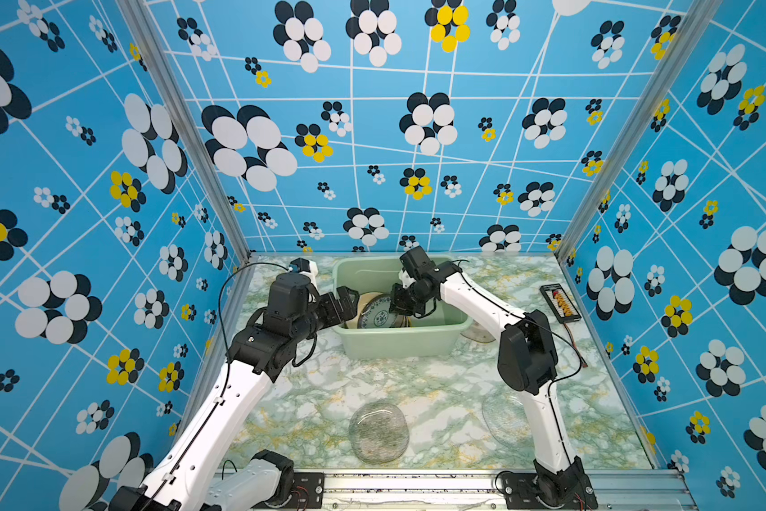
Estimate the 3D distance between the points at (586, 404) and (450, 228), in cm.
67.7
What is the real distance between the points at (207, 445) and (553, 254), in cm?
124.6
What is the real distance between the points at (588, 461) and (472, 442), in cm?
27.3
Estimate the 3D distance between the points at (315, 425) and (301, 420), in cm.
4.0
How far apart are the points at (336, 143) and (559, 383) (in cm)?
92.0
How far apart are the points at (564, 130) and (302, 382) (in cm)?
100.2
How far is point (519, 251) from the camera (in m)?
1.273
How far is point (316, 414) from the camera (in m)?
0.867
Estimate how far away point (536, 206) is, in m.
1.112
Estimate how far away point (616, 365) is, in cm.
98.3
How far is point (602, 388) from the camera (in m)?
0.906
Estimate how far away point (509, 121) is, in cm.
90.5
